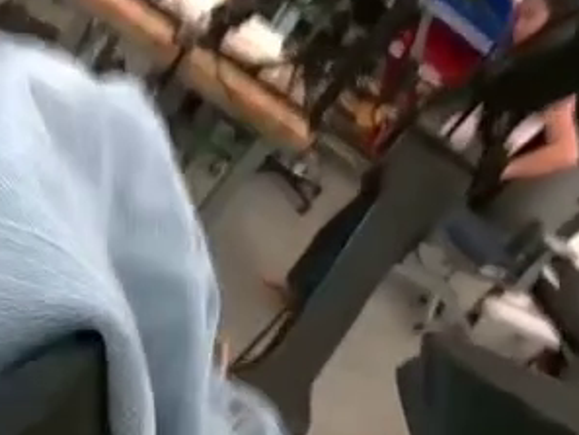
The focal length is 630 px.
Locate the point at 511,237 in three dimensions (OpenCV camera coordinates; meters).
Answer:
(1.177, 0.111, 3.573)

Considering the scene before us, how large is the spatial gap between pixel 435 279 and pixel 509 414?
353.8 centimetres

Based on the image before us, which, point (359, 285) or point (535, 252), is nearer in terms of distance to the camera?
point (359, 285)

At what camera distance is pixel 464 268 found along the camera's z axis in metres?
3.284

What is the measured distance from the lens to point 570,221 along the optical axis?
3467 millimetres

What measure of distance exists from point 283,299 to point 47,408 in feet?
8.407

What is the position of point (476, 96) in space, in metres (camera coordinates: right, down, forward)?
(0.137, -0.089, 0.496)

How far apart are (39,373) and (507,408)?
6.0cm

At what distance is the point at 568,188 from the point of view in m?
3.492

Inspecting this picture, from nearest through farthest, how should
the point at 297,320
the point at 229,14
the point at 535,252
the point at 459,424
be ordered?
the point at 459,424 → the point at 297,320 → the point at 229,14 → the point at 535,252

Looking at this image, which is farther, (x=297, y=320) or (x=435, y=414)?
(x=297, y=320)

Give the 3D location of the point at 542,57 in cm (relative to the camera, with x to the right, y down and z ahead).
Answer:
(15.0, -9.5, 40.6)

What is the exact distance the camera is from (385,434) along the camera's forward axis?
90.15 inches

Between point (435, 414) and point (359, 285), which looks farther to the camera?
point (359, 285)

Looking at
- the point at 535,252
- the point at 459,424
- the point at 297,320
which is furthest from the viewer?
the point at 535,252

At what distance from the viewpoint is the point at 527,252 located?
343.1 cm

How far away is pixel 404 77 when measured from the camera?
127.57 inches

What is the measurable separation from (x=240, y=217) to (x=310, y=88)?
1.142m

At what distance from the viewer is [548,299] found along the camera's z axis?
10.642 feet

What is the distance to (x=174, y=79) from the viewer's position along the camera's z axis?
1.577m

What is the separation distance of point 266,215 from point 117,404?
305.6cm

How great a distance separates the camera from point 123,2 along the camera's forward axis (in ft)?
5.061

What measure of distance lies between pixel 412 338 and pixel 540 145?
48.72 inches
